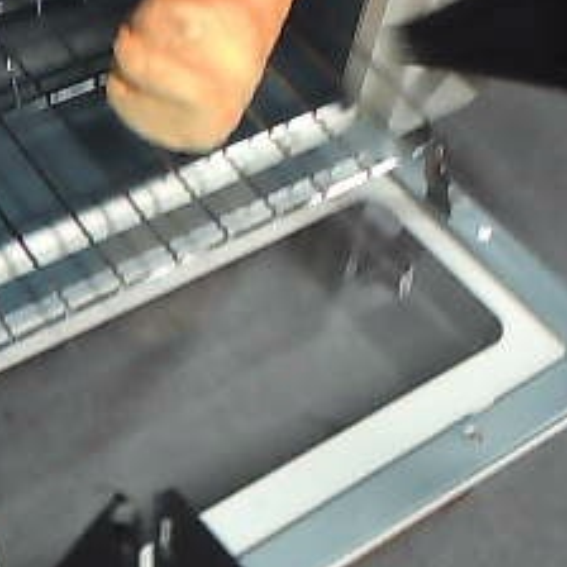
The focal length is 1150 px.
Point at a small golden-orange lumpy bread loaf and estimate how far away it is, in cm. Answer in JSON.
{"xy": [193, 46], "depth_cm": 42.8}
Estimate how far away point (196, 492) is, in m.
0.442
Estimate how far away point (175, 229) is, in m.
0.480
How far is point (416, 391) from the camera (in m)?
0.433
